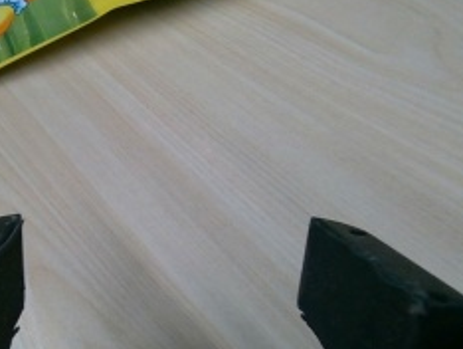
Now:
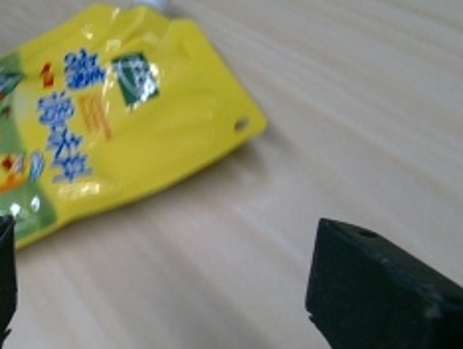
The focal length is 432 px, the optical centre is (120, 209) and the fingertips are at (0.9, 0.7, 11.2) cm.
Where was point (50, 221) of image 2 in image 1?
[90, 16]
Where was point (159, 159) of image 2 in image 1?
out of view
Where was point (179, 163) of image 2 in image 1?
out of view
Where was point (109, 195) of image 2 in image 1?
out of view
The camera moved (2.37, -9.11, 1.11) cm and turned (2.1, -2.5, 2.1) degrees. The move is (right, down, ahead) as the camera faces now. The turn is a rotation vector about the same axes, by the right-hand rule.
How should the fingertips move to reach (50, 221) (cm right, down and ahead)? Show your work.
Same point in image 1: (90, 16)
Lens distortion: small
Corrected for the turn = (90, 16) rotated by (-2.1, 2.5, -2.1) degrees = (103, 36)
Disparity in y = 36 - 221 = -185 px
Pixels from centre = 36 - 209 = -173 px
Depth = (focal length × move down - pixels from centre × move ahead) / disparity = (432 × (-9.11) - (-173) × 1.11) / (-185) = (-3935.52 - (-192.03)) / (-185) = -3743.49 / (-185) = 20.2 cm
Right of the camera = (x - centre x) × depth / focal length = (50 - 120) × 20.2 / 432 = -3.3 cm
Down from the camera = (y - centre y) × depth / focal length = (221 - 209) × 20.2 / 432 = 0.6 cm
From the fingertips = (right, down, depth) - fingertips = (-3.3, 0.6, 20.2) - (0.9, 0.7, 11.2) = (-4.2, -0.1, 9.0) cm
Is that point where the fingertips would close? no
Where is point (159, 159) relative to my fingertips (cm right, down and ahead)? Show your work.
Same point in image 1: out of view, so can't triangulate
Depth by eye ≈ 20.2 cm
Right of the camera = (x - centre x) × depth / focal length = (159 - 120) × 20.2 / 432 = 1.8 cm
Down from the camera = (y - centre y) × depth / focal length = (159 - 209) × 20.2 / 432 = -2.3 cm
From the fingertips = (right, down, depth) - fingertips = (1.8, -2.3, 20.2) - (0.9, 0.7, 11.2) = (0.9, -3.0, 9.0) cm
Is that point where the fingertips would close? no
